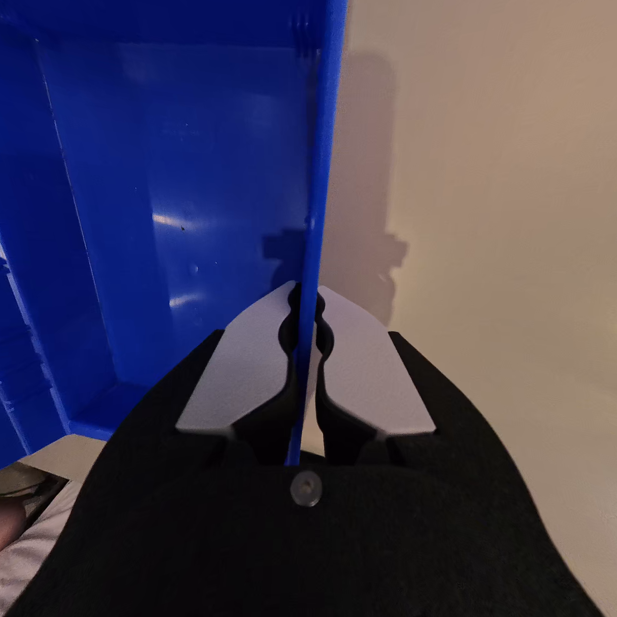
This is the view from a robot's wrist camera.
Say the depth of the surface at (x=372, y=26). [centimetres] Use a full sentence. The estimated depth of the surface at (x=372, y=26) from the camera is 13.4 cm.
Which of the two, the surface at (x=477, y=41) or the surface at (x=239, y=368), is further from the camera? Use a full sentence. Seen from the camera, of the surface at (x=477, y=41) and the surface at (x=239, y=368) the further one is the surface at (x=477, y=41).
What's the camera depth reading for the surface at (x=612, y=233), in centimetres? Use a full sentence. In camera coordinates, the surface at (x=612, y=233) has a depth of 15.0 cm.
